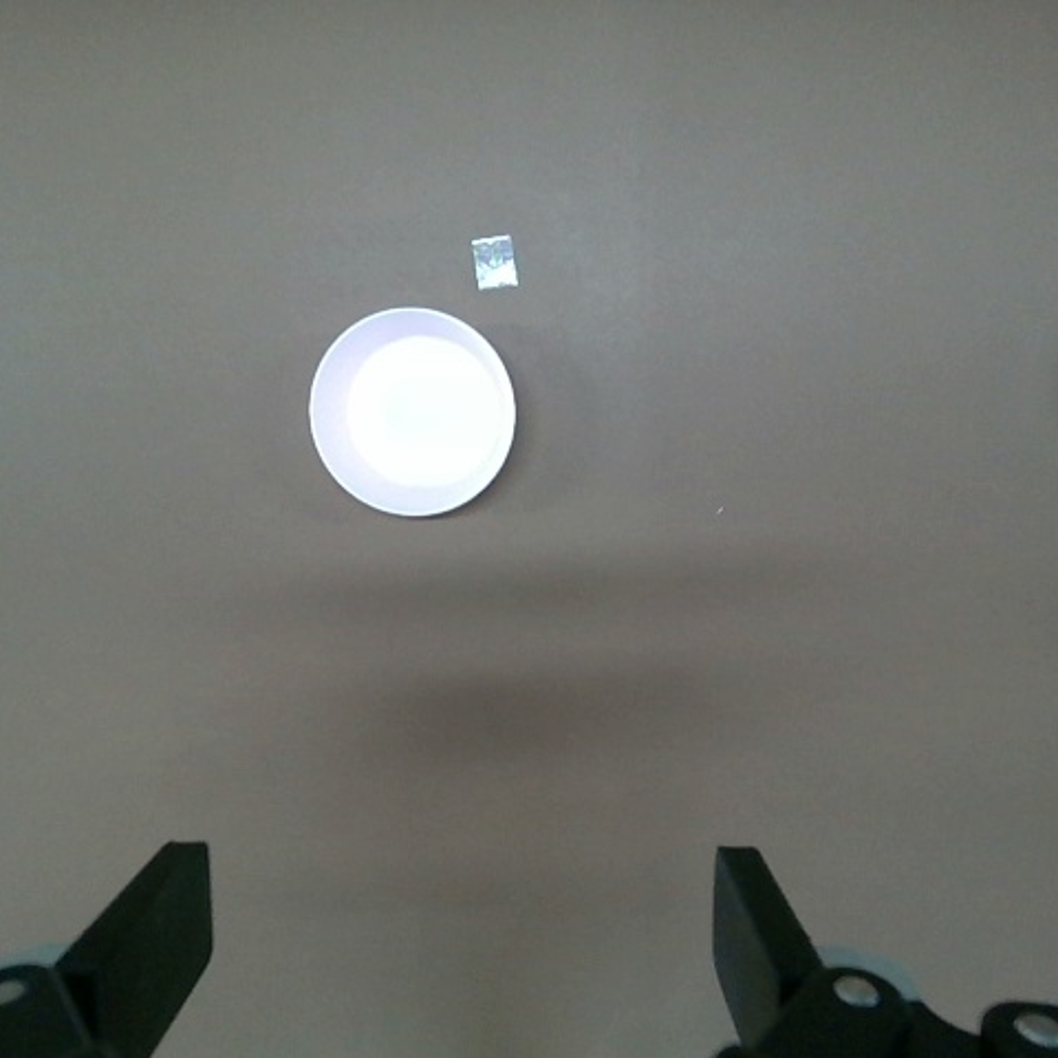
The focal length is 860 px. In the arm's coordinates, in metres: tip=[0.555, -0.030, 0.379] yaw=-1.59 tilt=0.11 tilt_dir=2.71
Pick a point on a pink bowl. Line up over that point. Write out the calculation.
Pink bowl: at (415, 411)
Spot straight below the gripper: (531, 520)
Gap right in the picture ≈ -0.072 m
Gap up in the picture ≈ 0.070 m
Picture right, in the arm's axes = (cos(yaw), sin(yaw)) = (cos(-1.59), sin(-1.59)) = (-0.019, -1.000)
Picture up, in the arm's axes = (-sin(yaw), cos(yaw)) = (1.000, -0.019)
Move = gap right · picture right + gap up · picture up = -0.072 · (-0.019, -1.000) + 0.070 · (1.000, -0.019) = (0.071, 0.071) m
New position = tip + move = (0.555, -0.030) + (0.071, 0.071) = (0.626, 0.041) m
Length of the move = √(0.071² + 0.071²) = 0.100 m
Lined up already (within 0.02 m)? 0.100 ≥ 0.02, so no
